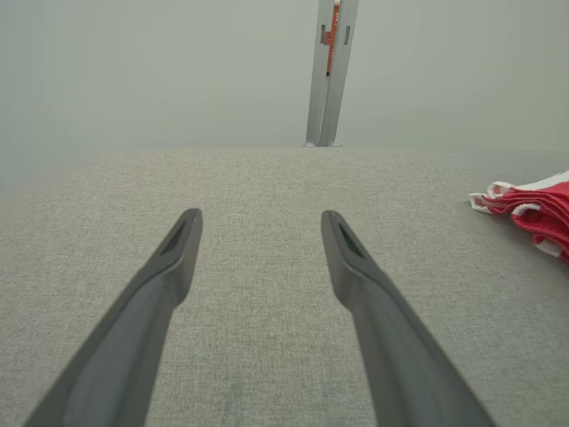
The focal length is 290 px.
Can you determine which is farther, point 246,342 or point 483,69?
point 483,69

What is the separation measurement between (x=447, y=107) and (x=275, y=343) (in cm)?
76.1

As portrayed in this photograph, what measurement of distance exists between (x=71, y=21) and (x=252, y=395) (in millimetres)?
744

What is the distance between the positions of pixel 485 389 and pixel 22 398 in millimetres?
260

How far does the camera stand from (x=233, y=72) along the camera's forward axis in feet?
2.051

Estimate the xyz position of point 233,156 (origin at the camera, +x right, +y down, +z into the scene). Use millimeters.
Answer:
(-69, -77, 386)

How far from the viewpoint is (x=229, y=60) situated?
0.611 m

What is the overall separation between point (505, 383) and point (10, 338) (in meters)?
0.304

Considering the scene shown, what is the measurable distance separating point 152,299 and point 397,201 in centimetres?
28.0

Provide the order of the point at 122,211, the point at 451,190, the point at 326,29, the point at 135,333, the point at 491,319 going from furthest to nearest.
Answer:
the point at 326,29, the point at 451,190, the point at 122,211, the point at 491,319, the point at 135,333

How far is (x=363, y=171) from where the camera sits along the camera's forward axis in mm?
360

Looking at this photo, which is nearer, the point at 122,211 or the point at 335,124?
the point at 122,211

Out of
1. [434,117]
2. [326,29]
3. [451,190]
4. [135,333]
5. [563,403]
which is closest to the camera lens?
[135,333]

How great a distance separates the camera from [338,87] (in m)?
0.678

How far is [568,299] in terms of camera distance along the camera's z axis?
22.2cm

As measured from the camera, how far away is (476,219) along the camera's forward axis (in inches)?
11.41

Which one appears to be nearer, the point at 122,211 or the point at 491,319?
the point at 491,319

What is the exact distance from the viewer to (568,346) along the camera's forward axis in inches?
7.64

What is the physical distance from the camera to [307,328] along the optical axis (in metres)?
0.190

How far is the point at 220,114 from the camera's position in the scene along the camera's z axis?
2.223 feet

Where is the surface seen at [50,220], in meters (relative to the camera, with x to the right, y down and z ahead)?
(-0.233, 0.007, 0.261)

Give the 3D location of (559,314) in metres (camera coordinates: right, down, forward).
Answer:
(0.188, 0.069, 0.212)

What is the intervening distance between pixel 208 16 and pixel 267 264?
568 mm
